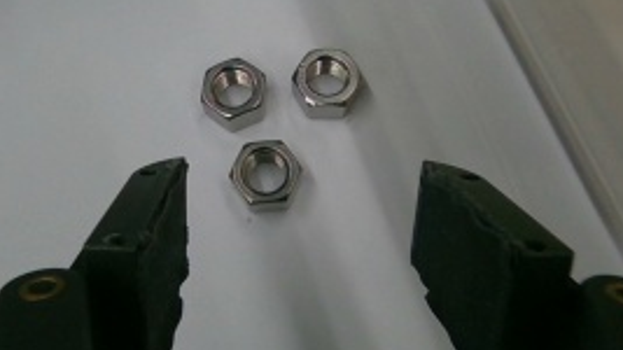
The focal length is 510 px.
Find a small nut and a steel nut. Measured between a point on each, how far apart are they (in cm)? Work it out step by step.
Small nut: at (325, 106), depth: about 16.9 cm
Steel nut: at (260, 152), depth: about 16.8 cm
Gap in the image plane: about 2.7 cm
Depth gap = 16.9 - 16.8 = 0.1 cm
Distance = sqrt(gap in the image plane^2 + depth gap^2) = sqrt(2.7^2 + 0.1^2) = 2.7 cm
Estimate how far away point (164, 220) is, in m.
0.083
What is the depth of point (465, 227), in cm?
8.3
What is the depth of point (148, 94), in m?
0.184
